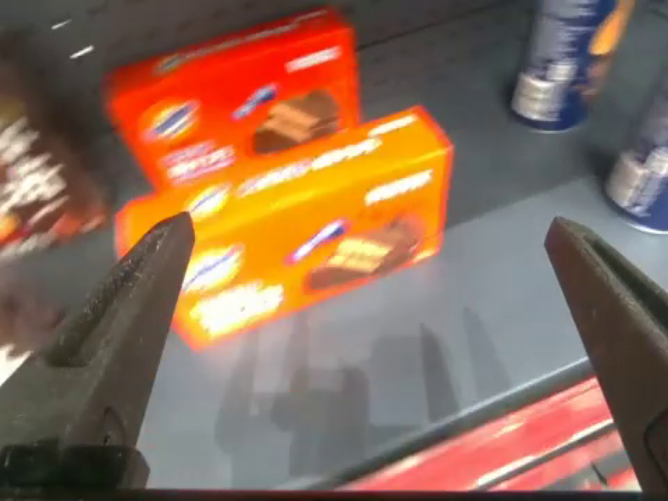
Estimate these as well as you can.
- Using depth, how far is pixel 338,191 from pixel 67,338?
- 0.174 m
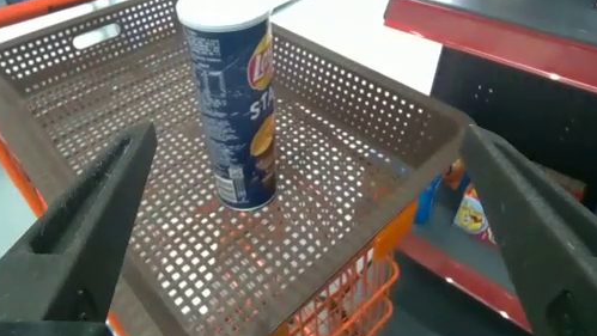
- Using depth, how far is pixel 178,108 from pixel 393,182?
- 0.299 m
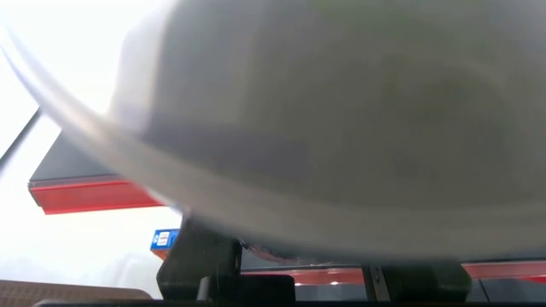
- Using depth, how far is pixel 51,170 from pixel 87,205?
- 0.064 m
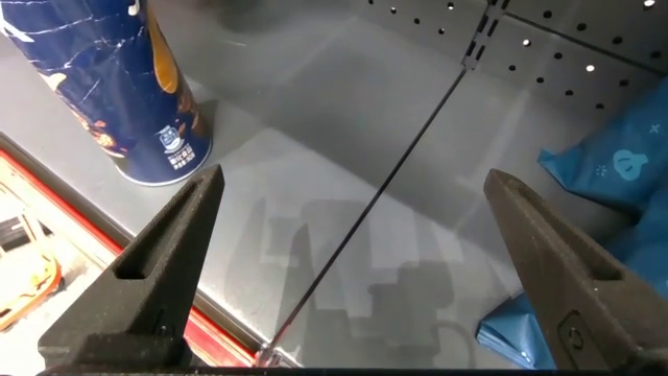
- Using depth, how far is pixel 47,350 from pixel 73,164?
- 0.245 m
